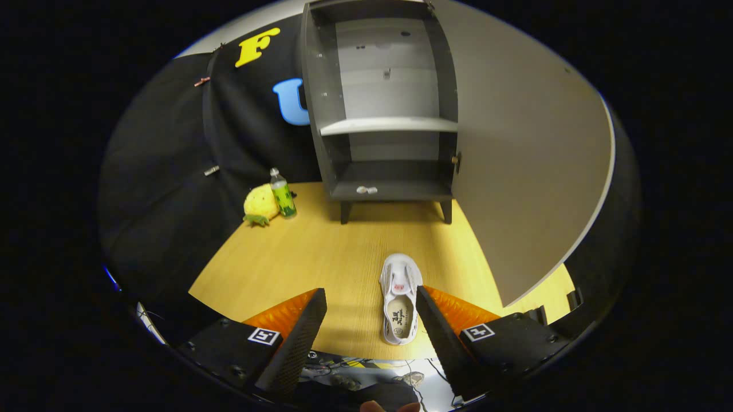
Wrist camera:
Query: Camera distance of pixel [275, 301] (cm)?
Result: About 33.4 cm.
